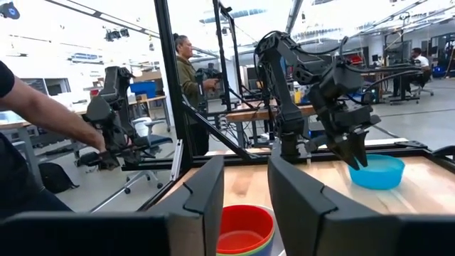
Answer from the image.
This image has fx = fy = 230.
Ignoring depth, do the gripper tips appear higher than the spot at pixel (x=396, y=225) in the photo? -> yes
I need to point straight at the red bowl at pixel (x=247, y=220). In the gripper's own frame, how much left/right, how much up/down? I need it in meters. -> 0.022m to the right / 0.217m down
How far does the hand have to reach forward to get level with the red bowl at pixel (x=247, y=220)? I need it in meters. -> around 0.201m
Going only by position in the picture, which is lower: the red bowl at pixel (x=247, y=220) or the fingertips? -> the red bowl at pixel (x=247, y=220)
